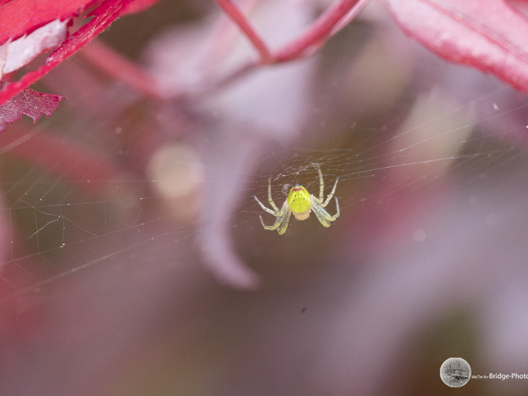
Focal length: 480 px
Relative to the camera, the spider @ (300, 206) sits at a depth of 3.1 in.
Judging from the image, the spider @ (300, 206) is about 0.5 in long.
